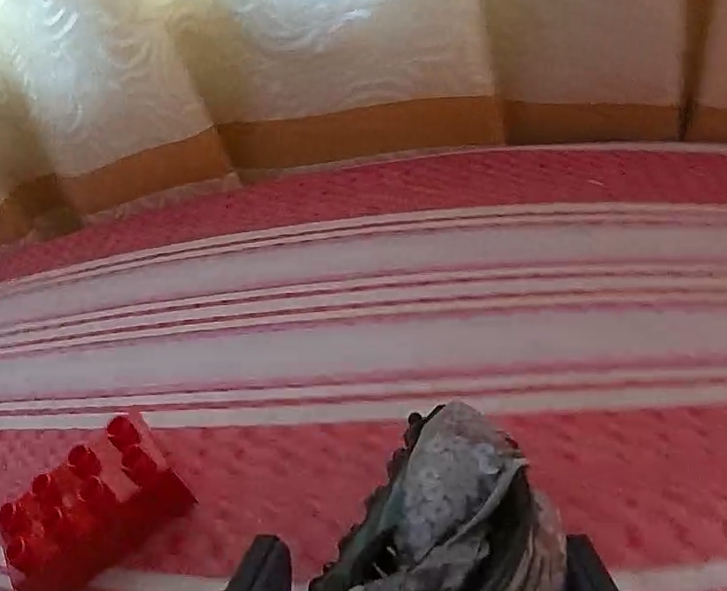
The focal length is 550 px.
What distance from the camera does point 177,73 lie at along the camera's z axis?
10.54 inches

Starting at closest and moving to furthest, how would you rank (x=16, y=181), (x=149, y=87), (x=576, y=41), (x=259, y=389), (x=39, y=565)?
(x=39, y=565) < (x=259, y=389) < (x=576, y=41) < (x=149, y=87) < (x=16, y=181)

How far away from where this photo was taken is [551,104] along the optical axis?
272 millimetres

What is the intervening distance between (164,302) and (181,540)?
0.404 feet

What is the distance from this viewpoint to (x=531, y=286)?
0.194 metres

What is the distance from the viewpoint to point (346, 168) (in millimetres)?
300

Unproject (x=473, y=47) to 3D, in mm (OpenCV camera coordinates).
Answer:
(51, -127, 250)

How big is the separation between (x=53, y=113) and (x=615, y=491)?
337mm

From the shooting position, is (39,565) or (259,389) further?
(259,389)

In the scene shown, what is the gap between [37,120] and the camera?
0.285 m

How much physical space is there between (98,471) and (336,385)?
0.081m

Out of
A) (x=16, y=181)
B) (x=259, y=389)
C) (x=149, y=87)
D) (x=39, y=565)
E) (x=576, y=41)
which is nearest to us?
(x=39, y=565)

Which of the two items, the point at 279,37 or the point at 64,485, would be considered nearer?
the point at 64,485

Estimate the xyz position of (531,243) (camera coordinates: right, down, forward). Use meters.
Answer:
(0.068, -0.023, 0.216)

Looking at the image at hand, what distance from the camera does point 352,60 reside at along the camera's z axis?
0.854ft

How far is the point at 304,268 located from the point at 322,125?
0.330 ft

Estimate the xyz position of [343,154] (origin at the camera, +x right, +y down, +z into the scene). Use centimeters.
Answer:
(-1.2, -8.0, 30.0)

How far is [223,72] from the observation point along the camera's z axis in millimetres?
275

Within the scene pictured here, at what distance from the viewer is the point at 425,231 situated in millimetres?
235

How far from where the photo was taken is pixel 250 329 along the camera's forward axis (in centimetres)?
20.8

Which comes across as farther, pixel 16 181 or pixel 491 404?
pixel 16 181

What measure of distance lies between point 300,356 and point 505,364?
0.071 meters

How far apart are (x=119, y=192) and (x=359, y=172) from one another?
0.152 metres
